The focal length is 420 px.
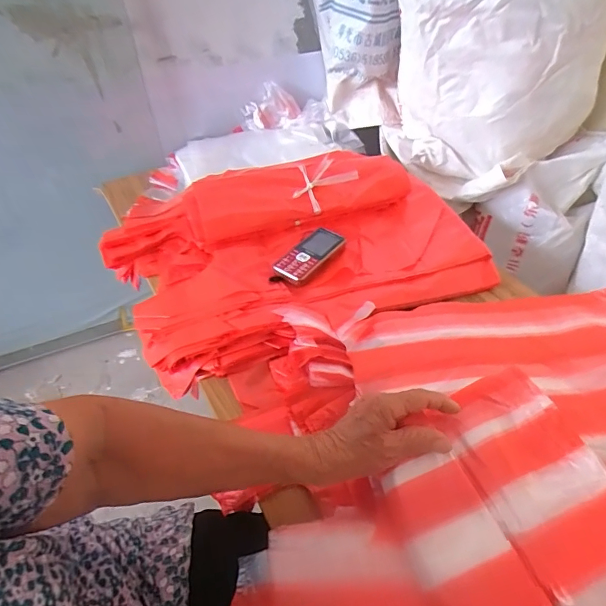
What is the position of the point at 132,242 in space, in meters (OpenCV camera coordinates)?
(-0.278, -0.098, 0.685)

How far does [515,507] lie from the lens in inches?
13.42

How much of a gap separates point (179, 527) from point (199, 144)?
2.308 ft

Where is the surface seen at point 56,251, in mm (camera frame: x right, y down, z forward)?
(-615, -129, 1050)

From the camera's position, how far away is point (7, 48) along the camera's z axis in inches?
26.55

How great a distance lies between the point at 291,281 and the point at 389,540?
0.35m

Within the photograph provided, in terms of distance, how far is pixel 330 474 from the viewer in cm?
35.7

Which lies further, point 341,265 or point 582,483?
point 341,265

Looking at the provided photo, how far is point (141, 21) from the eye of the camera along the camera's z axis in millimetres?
727

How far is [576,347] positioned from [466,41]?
51.1cm

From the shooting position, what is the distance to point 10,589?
25.3 cm

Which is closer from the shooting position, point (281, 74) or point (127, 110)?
point (127, 110)

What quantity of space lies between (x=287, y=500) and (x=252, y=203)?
1.425 feet

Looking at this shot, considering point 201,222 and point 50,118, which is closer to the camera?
point 201,222

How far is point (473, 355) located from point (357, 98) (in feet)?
2.08

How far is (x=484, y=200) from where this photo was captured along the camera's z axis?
0.80m

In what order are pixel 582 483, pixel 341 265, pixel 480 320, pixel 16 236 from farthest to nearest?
pixel 16 236
pixel 341 265
pixel 480 320
pixel 582 483

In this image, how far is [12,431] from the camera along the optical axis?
264 millimetres

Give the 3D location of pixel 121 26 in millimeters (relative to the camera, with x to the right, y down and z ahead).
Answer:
(-298, -454, 690)

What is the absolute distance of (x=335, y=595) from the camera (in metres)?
0.34

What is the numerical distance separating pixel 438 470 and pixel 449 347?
14.6cm

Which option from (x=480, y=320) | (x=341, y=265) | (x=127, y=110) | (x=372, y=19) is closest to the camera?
(x=480, y=320)

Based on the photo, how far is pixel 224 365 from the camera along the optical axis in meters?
0.52
